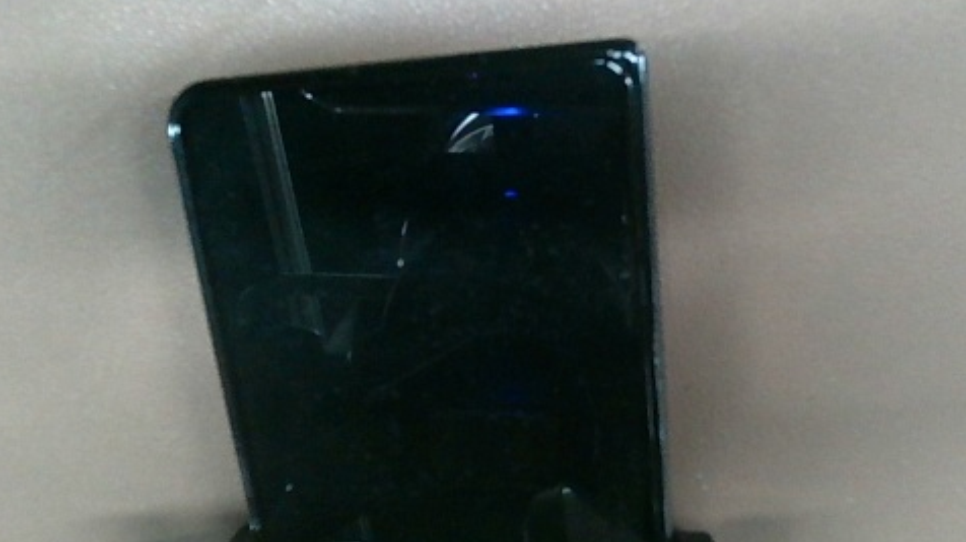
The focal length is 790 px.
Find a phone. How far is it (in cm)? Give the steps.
Location: (423, 230)
Edge pixels: (231, 418), (657, 396)
Size in the image = √((657 - 231)² + (418 - 396)²) = 427 px
True size ≈ 6.8 cm
Distance from the camera = focal length × true size / size in the image = 790 × 6.8 / 427 = 12.6 cm
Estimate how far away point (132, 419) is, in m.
0.138
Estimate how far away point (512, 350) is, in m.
0.122
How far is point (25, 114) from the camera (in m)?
0.123
